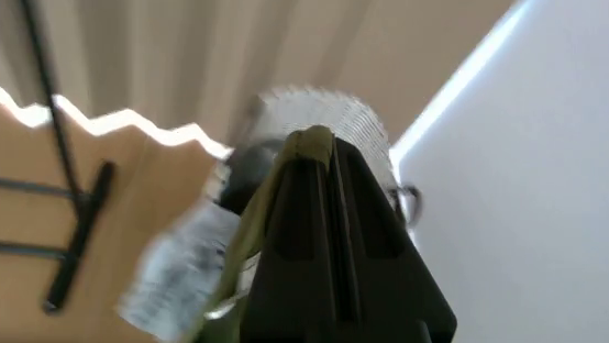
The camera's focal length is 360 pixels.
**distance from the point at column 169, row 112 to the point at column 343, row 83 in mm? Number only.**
523

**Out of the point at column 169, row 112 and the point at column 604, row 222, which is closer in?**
point at column 604, row 222

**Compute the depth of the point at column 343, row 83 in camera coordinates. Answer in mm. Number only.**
1001

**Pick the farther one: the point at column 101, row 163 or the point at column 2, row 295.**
point at column 101, row 163

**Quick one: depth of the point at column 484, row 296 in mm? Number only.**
809

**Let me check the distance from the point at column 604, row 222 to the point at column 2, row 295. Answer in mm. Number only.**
1160

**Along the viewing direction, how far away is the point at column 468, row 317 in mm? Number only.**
840

